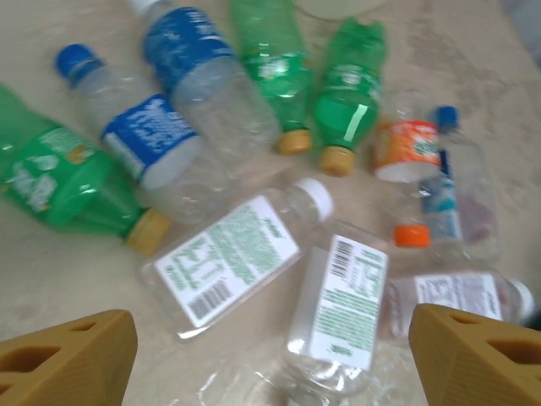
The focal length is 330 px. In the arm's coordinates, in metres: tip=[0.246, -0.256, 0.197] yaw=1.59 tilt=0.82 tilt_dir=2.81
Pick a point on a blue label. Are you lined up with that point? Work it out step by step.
Blue label: pixel (184, 40)
Spot straight below the gripper: (197, 311)
Error right in the image: about -0.026 m
Error up in the image: about 0.189 m
Image right, in the arm's axes = (cos(yaw), sin(yaw)) = (cos(1.59), sin(1.59)) = (-0.019, 1.000)
Image up, in the arm's axes = (-sin(yaw), cos(yaw)) = (-1.000, -0.019)
Move = error right * image right + error up * image up = -0.026 * (-0.019, 1.000) + 0.189 * (-1.000, -0.019) = (-0.189, -0.030) m
Target = tip + move = (0.246, -0.256) + (-0.189, -0.030) = (0.057, -0.286) m
Length of the move = sqrt((-0.189)^2 + (-0.030)^2) = 0.191 m
Lined up (within 0.02 m)? 0.191 >= 0.02, so no
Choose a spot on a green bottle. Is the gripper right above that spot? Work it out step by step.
Green bottle: pixel (348, 101)
Spot straight below the gripper: (197, 311)
Error right in the image: about 0.116 m
Error up in the image: about 0.173 m
Image right, in the arm's axes = (cos(yaw), sin(yaw)) = (cos(1.59), sin(1.59)) = (-0.019, 1.000)
Image up, in the arm's axes = (-sin(yaw), cos(yaw)) = (-1.000, -0.019)
Move = error right * image right + error up * image up = 0.116 * (-0.019, 1.000) + 0.173 * (-1.000, -0.019) = (-0.175, 0.113) m
Target = tip + move = (0.246, -0.256) + (-0.175, 0.113) = (0.071, -0.143) m
Length of the move = sqrt((-0.175)^2 + 0.113^2) = 0.208 m
Lined up (within 0.02 m)? 0.208 >= 0.02, so no
